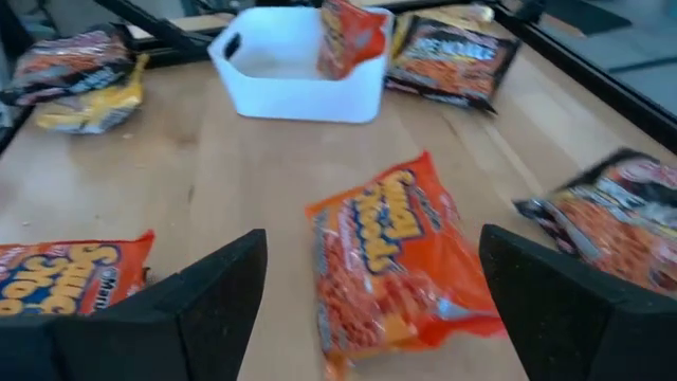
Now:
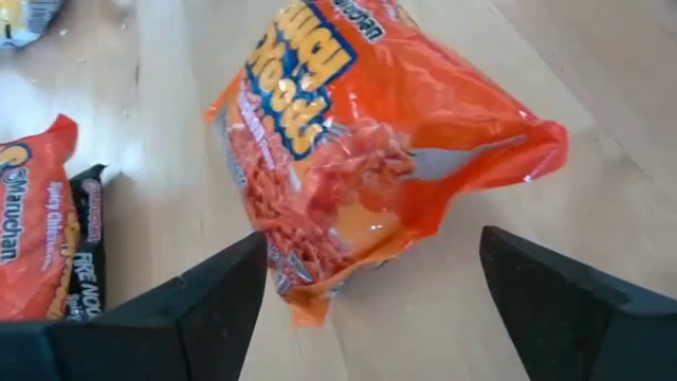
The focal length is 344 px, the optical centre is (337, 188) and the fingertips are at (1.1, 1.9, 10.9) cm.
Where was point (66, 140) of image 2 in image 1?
[145, 248]
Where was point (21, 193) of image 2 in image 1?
[109, 289]
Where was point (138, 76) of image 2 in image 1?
[191, 197]
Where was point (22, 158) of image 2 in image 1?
[112, 258]
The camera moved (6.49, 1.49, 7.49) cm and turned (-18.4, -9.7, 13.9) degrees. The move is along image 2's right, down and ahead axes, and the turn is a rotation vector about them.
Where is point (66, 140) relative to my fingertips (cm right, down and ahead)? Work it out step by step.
In image 1: (145, 248)
Lens distortion: small
With the camera's turn undone = (145, 248) rotated by (18.4, 9.7, -13.9) degrees = (223, 171)
Shift in x = 223 - 66 = 157 px
Pixels from centre = 223 - 337 = -114 px
Depth = (focal length × move right - pixels from centre × move ahead) / shift = (344 × 6.49 - (-114) × 7.49) / 157 = (2232.56 - (-853.86)) / 157 = 3086.42 / 157 = 19.7 cm
Right of the camera ≈ -15.8 cm
Down from the camera ≈ -2.8 cm
From the fingertips = (right, down, depth) - fingertips = (-15.8, -2.8, 19.7) - (1.1, 1.9, 10.9) = (-16.9, -4.7, 8.8) cm
Is that point where the fingertips would close? no
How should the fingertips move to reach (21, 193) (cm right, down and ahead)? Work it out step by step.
In image 1: (109, 289)
Lens distortion: small
With the camera's turn undone = (109, 289) rotated by (18.4, 9.7, -13.9) degrees = (208, 211)
Shift in x = 208 - 21 = 187 px
Pixels from centre = 208 - 337 = -129 px
Depth = (focal length × move right - pixels from centre × move ahead) / shift = (344 × 6.49 - (-129) × 7.49) / 187 = (2232.56 - (-966.21)) / 187 = 3198.77 / 187 = 17.1 cm
Right of the camera ≈ -15.9 cm
Down from the camera ≈ 0.2 cm
From the fingertips = (right, down, depth) - fingertips = (-15.9, 0.2, 17.1) - (1.1, 1.9, 10.9) = (-17.0, -1.7, 6.2) cm
Is that point where the fingertips would close? no
